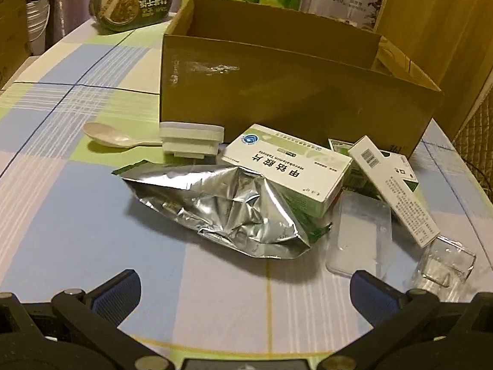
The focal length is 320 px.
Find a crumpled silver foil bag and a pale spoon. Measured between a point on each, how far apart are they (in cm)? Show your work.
Crumpled silver foil bag: pixel (227, 210), depth ~ 26.0 cm
Pale spoon: pixel (115, 137), depth ~ 33.9 cm
Gap in the image plane ~ 15.5 cm
Depth gap = 33.9 - 26.0 = 7.9 cm
Straight-line distance = sqrt(gap in the image plane**2 + depth gap**2) = sqrt(15.5**2 + 7.9**2) = 17.4 cm
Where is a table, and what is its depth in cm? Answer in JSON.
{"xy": [38, 188], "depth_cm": 27.3}
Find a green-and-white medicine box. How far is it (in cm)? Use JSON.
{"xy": [289, 175], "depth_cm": 29.5}
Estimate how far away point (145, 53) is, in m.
0.53
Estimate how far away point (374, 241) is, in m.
0.30
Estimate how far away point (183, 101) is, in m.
0.33
